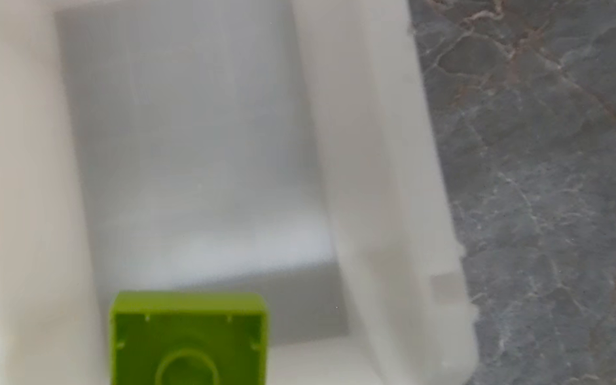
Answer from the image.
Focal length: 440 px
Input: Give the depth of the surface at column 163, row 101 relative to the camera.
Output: Approximately 17.1 cm
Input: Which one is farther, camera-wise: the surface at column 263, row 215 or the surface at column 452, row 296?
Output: The surface at column 263, row 215
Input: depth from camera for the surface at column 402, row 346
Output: Approximately 12.9 cm
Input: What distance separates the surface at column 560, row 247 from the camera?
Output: Approximately 20.0 cm
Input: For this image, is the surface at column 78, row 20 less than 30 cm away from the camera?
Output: Yes
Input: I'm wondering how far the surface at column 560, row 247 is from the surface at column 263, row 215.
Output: Approximately 11.3 cm
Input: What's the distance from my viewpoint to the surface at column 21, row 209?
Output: Approximately 11.0 cm
